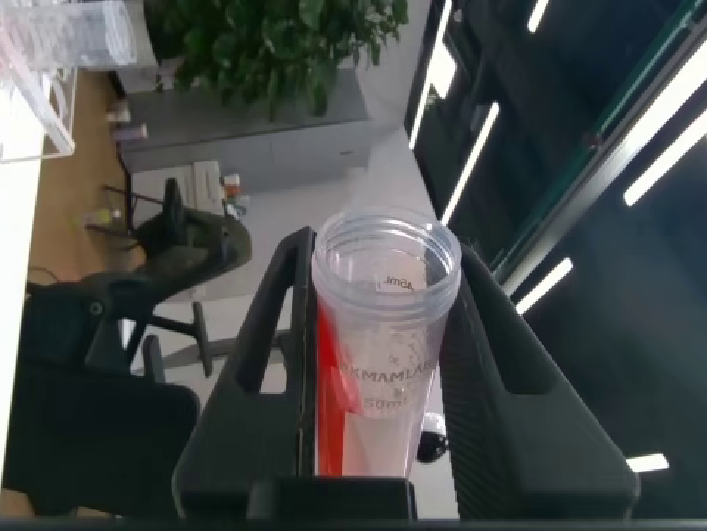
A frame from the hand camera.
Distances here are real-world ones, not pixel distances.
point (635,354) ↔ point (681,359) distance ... 34 centimeters
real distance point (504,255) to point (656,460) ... 190 centimeters
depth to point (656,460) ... 339 centimeters
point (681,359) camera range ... 314 centimeters
